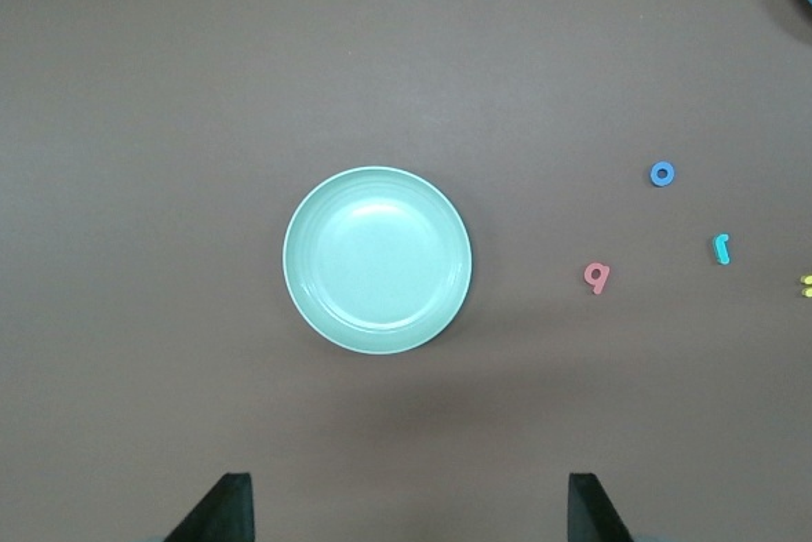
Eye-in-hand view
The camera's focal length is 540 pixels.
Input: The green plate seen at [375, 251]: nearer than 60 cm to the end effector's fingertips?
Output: Yes
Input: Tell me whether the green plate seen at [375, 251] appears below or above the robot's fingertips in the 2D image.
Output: Above
